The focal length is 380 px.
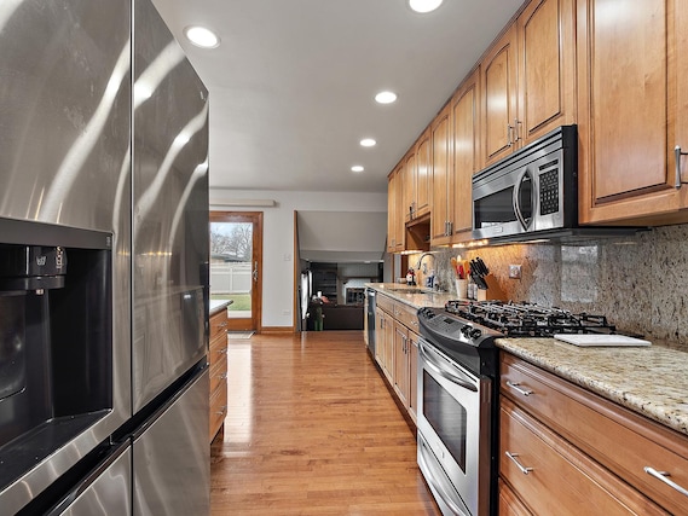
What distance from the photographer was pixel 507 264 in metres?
2.57

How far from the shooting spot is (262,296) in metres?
6.22

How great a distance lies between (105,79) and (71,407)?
2.18ft

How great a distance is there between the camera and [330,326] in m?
6.67

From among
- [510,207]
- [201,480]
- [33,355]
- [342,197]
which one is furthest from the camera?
[342,197]

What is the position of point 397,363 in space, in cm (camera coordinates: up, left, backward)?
(-83, -42, -301)

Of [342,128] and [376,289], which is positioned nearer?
[342,128]

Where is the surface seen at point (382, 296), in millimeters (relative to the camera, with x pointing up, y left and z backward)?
(-386, -386, -3808)

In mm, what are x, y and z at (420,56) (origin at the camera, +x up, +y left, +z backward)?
(1144, -432, -2165)

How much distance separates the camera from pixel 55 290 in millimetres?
775

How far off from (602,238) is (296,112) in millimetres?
2258

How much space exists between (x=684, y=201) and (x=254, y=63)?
213 cm

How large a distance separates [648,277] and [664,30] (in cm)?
86

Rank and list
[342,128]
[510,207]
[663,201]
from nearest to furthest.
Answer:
[663,201] < [510,207] < [342,128]

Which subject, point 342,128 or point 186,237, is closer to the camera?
point 186,237

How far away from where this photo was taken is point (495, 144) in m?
2.08

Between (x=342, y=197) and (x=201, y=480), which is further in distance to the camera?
(x=342, y=197)

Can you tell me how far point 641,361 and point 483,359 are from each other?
482 mm

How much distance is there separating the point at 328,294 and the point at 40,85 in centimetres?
710

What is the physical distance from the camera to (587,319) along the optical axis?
1612 millimetres

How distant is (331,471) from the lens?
213 cm

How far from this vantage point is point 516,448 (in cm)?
126

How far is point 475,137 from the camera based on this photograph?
7.63ft
